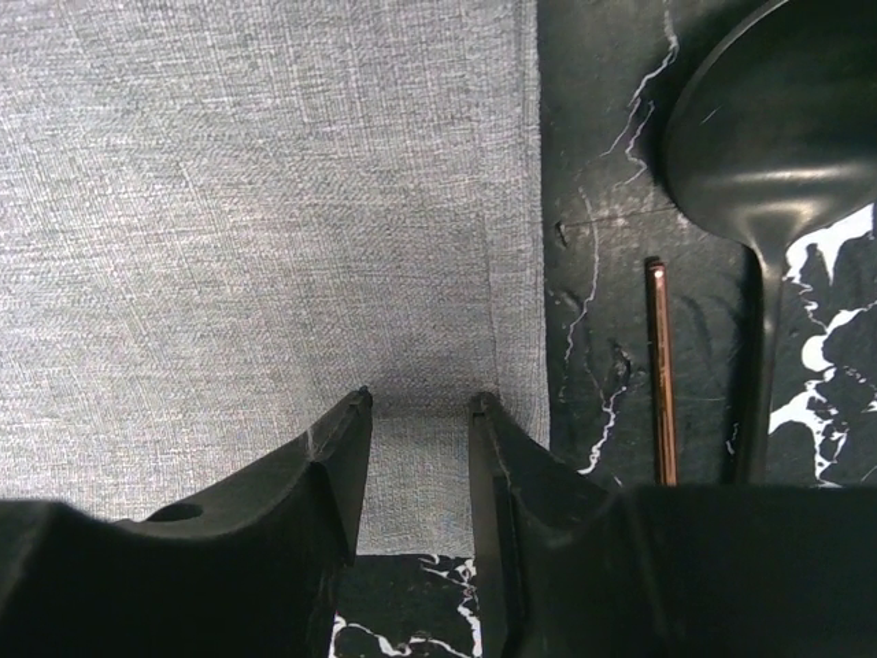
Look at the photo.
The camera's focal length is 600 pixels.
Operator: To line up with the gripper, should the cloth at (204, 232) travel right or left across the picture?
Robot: Right
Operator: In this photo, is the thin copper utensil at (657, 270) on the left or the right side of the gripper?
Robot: Right
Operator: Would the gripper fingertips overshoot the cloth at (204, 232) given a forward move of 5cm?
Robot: Yes
